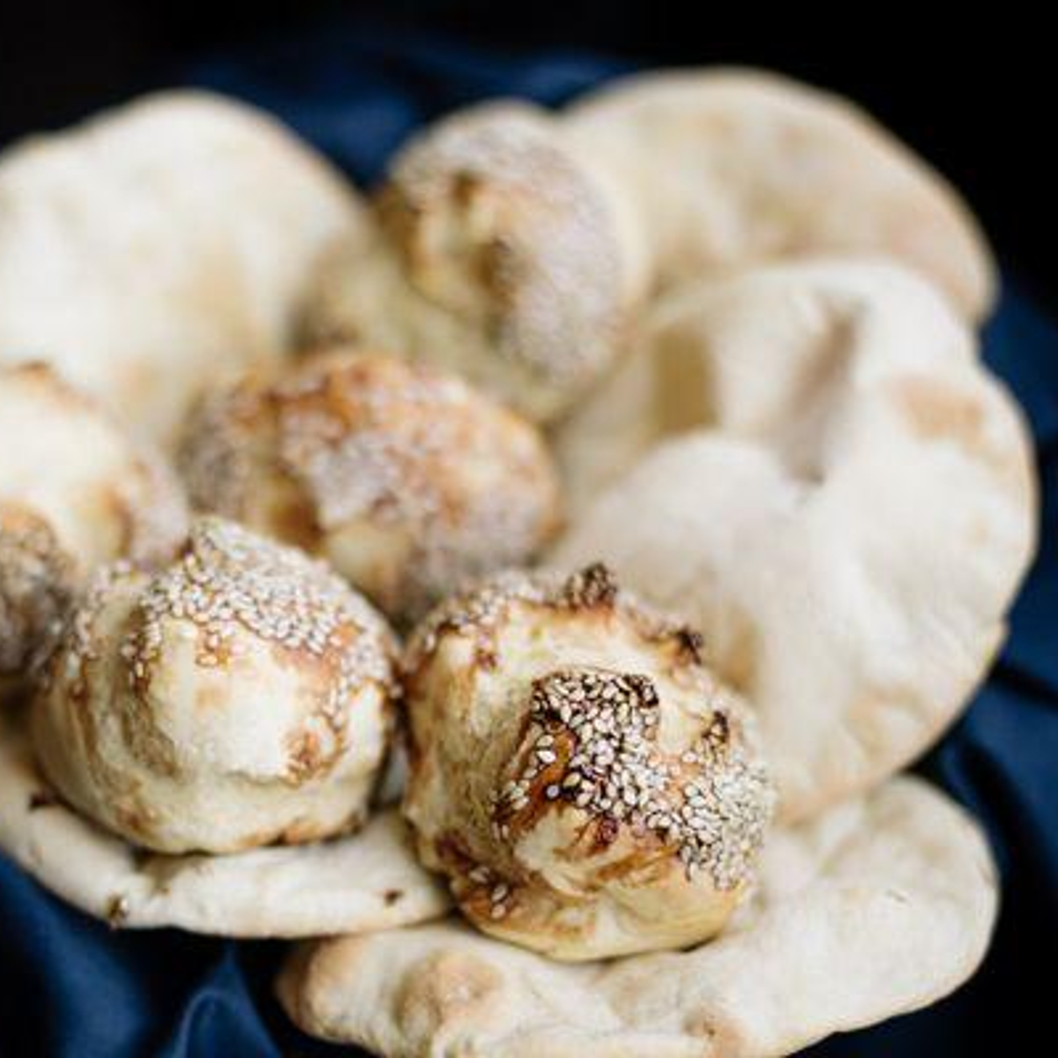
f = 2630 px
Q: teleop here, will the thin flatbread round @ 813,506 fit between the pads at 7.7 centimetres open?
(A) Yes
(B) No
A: (B)
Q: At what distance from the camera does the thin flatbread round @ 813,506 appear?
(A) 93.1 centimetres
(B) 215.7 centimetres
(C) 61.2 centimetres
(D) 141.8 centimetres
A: (C)
